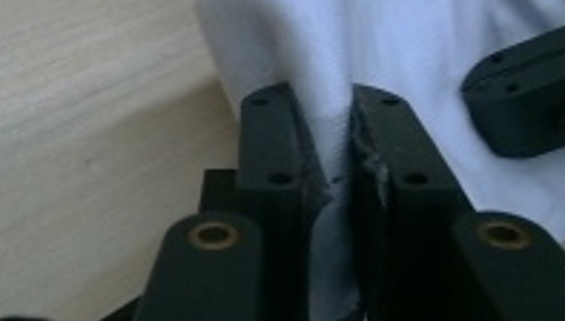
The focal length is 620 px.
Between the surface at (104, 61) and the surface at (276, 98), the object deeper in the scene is the surface at (104, 61).
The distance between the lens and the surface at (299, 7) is 3.9 in.
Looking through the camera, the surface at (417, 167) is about 3.1 in away.
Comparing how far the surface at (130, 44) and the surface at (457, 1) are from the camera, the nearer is the surface at (130, 44).
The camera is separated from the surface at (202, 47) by 5.6 in.
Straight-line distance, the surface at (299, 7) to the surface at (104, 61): 2.0 in.
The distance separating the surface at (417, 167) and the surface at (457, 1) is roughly 3.9 in.
